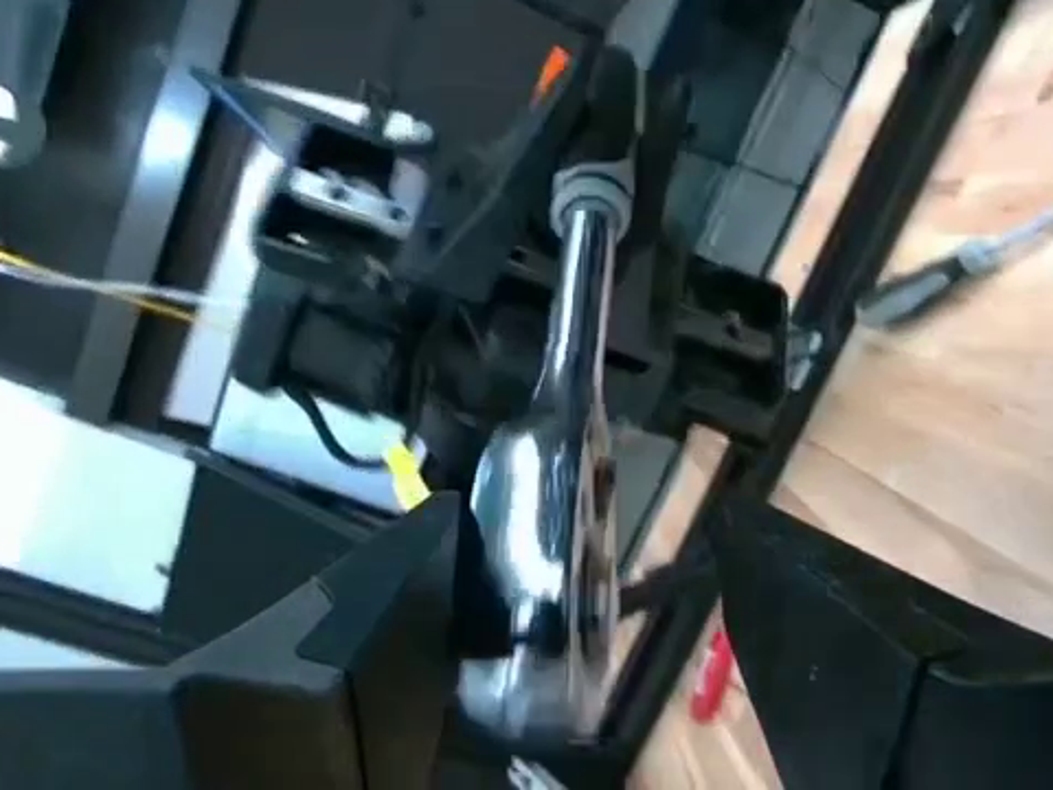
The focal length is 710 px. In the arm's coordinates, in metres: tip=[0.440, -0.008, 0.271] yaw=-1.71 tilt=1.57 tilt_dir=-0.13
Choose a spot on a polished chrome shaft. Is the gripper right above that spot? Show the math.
Polished chrome shaft: pixel (564, 376)
Where the gripper would land: (592, 517)
Gap right in the image: about 0.013 m, after correcting for the viewing angle (in raw pixels, the point is left of the landing spot)
Gap up in the image: about 0.023 m
Image right, in the arm's axes = (cos(yaw), sin(yaw)) = (cos(-1.71), sin(-1.71)) = (-0.139, -0.990)
Image up, in the arm's axes = (-sin(yaw), cos(yaw)) = (0.990, -0.139)
Move = gap right * image right + gap up * image up = 0.013 * (-0.139, -0.990) + 0.023 * (0.990, -0.139) = (0.021, -0.016) m
Goal = tip + move = (0.440, -0.008) + (0.021, -0.016) = (0.461, -0.024) m
Length of the move = sqrt(0.021^2 + (-0.016)^2) = 0.026 m
Lined up (within 0.02 m)? 0.026 >= 0.02, so no
